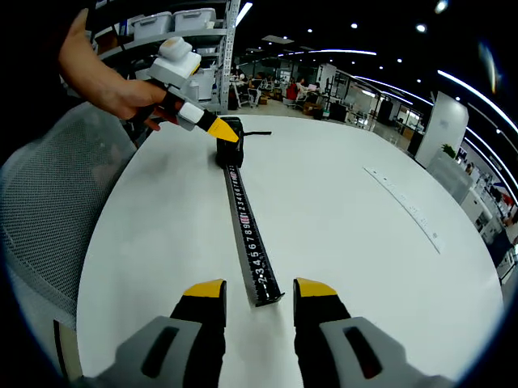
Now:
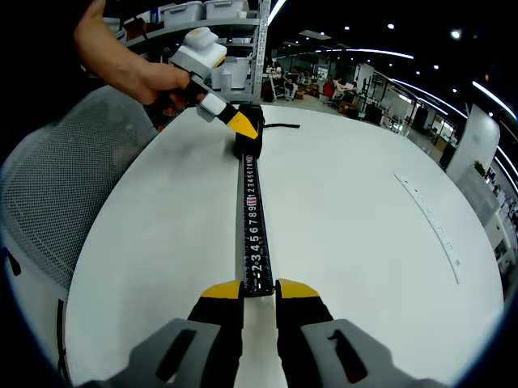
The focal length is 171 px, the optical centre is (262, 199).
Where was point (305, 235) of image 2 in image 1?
[295, 228]
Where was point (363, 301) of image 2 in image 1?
[356, 276]
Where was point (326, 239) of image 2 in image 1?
[313, 229]
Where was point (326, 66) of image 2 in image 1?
[288, 69]
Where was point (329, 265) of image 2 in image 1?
[321, 250]
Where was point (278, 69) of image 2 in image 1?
[241, 76]
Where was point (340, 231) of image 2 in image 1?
[323, 221]
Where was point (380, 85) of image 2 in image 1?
[343, 83]
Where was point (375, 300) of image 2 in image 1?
[367, 273]
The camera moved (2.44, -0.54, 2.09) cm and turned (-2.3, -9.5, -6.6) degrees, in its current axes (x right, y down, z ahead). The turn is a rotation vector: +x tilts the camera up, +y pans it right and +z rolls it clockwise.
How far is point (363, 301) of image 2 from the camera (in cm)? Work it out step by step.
Match in image 1: (356, 276)
Lens distortion: too large to triangulate
Estimated depth ≈ 12.7 cm
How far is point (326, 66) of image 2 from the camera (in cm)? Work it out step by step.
Match in image 1: (288, 69)
Lens distortion: too large to triangulate
Estimated depth ≈ 425.6 cm
